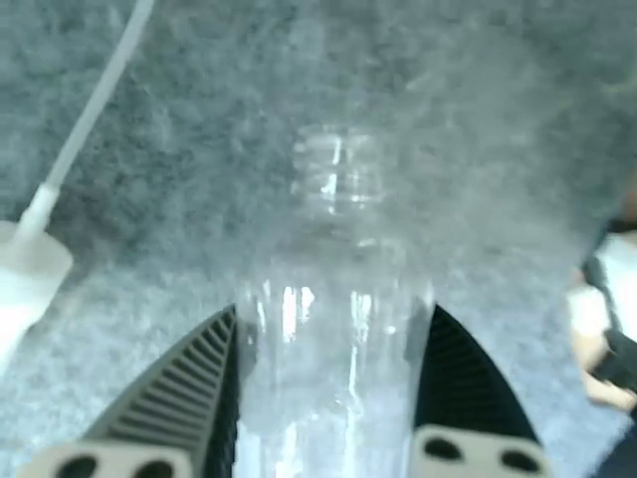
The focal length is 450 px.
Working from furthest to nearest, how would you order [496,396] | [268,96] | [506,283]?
[506,283], [268,96], [496,396]

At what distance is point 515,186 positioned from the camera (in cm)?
15.1

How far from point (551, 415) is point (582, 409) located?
1.7 cm

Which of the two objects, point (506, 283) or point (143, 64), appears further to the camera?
point (506, 283)

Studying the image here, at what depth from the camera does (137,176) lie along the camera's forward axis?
118 mm

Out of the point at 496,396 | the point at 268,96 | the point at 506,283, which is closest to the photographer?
the point at 496,396

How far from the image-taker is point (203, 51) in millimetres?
111

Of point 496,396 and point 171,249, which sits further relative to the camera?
point 171,249

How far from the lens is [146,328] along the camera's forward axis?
133 millimetres

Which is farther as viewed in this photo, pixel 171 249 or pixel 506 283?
pixel 506 283

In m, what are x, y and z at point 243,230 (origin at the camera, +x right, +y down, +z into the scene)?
(-0.021, -0.003, 0.130)

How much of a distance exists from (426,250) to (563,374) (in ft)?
0.315

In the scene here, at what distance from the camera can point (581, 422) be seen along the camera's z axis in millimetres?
206

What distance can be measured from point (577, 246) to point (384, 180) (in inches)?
3.37

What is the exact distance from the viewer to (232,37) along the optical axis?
112 mm

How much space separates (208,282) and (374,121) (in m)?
0.067

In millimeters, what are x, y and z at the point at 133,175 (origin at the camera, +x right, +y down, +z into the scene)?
(-48, -17, 117)

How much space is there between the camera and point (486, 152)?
0.143 metres

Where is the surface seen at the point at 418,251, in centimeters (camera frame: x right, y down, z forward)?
(3.4, 0.3, 14.9)

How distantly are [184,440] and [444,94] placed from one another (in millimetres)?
112

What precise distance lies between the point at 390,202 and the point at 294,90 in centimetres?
4.4

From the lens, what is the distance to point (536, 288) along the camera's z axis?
16.9 centimetres

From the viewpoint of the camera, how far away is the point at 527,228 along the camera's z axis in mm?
158
